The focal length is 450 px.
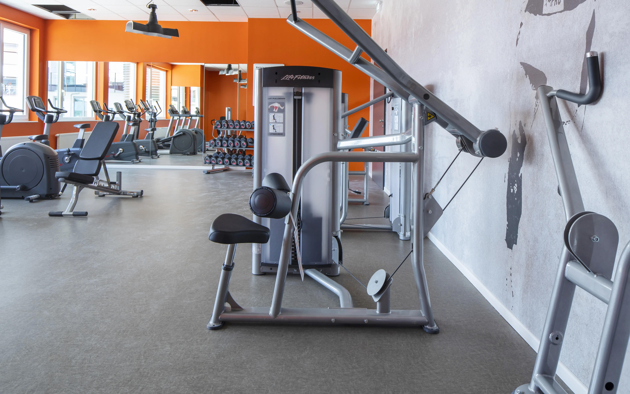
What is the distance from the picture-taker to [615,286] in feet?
3.03

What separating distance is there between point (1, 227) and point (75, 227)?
2.01 feet

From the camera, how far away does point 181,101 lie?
9.71m

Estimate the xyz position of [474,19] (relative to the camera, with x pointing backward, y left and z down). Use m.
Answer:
(-2.64, -0.94, -1.05)

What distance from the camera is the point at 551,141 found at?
1.43m

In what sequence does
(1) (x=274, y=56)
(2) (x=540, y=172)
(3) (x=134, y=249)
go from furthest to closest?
(1) (x=274, y=56) → (3) (x=134, y=249) → (2) (x=540, y=172)

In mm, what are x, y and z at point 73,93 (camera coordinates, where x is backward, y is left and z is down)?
(-9633, 5224, -2242)

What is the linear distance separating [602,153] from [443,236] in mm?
2073

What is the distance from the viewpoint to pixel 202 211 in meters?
4.81

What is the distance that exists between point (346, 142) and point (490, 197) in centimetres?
82

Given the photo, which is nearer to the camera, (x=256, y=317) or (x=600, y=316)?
(x=600, y=316)

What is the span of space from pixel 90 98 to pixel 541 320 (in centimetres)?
1020

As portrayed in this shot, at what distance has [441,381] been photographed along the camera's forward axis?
1.61 metres

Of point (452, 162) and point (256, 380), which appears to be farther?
point (452, 162)

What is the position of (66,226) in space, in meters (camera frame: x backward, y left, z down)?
(-3.99, 2.22, 0.26)

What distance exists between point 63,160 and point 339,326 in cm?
555

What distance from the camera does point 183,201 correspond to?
5.36 m

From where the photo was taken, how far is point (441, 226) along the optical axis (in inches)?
138

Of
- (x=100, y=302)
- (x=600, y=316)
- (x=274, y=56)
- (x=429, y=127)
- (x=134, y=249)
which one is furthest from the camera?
(x=274, y=56)

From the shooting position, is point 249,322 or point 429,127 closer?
point 249,322

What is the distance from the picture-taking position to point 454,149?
3102 millimetres

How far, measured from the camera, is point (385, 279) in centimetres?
199

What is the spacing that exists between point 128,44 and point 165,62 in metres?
0.84
